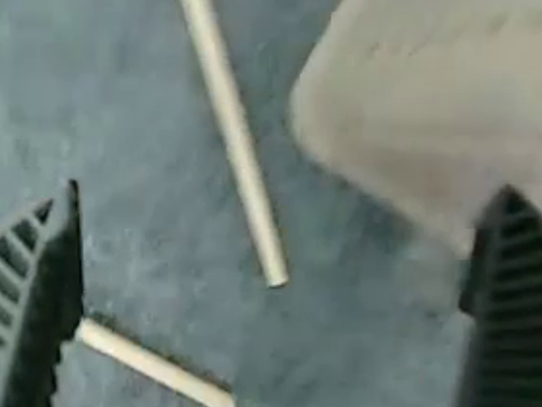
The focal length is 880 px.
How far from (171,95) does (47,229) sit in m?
0.115

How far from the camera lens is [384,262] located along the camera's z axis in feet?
0.827

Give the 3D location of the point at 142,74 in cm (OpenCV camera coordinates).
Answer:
(-3.3, -3.3, 22.4)

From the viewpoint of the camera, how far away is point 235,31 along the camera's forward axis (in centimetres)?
23.4

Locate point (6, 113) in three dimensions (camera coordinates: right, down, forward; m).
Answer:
(-0.067, -0.022, 0.218)

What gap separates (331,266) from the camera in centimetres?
24.9

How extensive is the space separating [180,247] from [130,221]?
0.015 meters

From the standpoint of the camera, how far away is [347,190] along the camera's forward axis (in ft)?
0.810

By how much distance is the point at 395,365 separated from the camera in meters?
0.259

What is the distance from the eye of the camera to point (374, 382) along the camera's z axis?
258mm

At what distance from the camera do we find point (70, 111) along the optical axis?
22.0 centimetres

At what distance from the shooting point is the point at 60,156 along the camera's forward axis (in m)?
0.222

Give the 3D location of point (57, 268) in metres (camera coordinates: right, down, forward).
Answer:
(-0.028, 0.009, 0.116)

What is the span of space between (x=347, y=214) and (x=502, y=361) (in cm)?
14.9

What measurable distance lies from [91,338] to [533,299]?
5.73 inches

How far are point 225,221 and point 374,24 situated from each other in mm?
65

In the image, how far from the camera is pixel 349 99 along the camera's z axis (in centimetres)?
21.6

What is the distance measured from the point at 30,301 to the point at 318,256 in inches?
5.83
